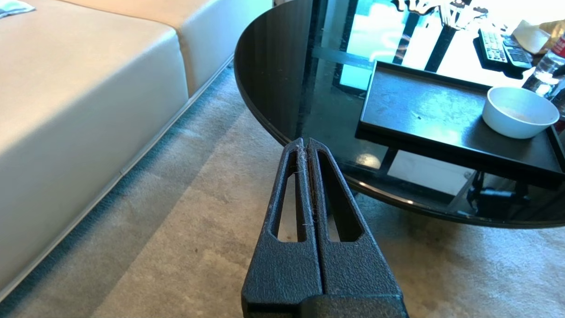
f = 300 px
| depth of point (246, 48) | 754 mm. |
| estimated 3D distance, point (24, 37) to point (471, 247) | 1356 mm. |
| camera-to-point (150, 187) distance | 991 mm. |
